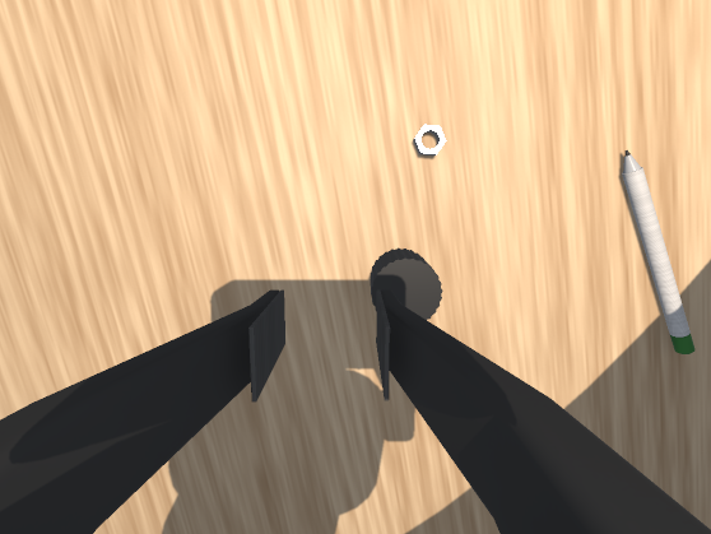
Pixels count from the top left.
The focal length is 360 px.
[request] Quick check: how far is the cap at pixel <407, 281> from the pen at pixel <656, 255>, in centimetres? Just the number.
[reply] 12.7
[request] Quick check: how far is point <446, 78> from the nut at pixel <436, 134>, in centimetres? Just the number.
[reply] 2.7
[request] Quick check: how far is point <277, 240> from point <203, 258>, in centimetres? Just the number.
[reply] 3.9
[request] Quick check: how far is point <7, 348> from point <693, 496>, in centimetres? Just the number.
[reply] 39.0
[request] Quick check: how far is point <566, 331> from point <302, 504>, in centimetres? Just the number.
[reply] 17.6
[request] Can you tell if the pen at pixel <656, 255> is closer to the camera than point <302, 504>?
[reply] yes
